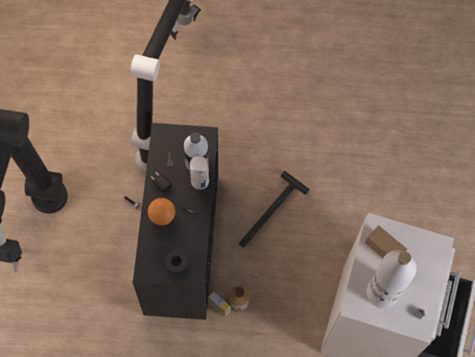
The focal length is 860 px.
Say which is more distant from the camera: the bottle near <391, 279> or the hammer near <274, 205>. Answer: The hammer lies farther out.
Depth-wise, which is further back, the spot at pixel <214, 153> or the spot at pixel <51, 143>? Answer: The spot at pixel <51, 143>, I'd say.
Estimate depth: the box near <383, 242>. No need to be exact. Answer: Estimated at 8 ft.
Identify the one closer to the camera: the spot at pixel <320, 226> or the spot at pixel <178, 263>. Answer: The spot at pixel <178, 263>, I think.
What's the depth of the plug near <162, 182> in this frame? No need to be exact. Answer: Looks like 8 ft.
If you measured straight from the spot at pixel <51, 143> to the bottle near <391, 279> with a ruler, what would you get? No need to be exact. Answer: It comes to 5 ft.
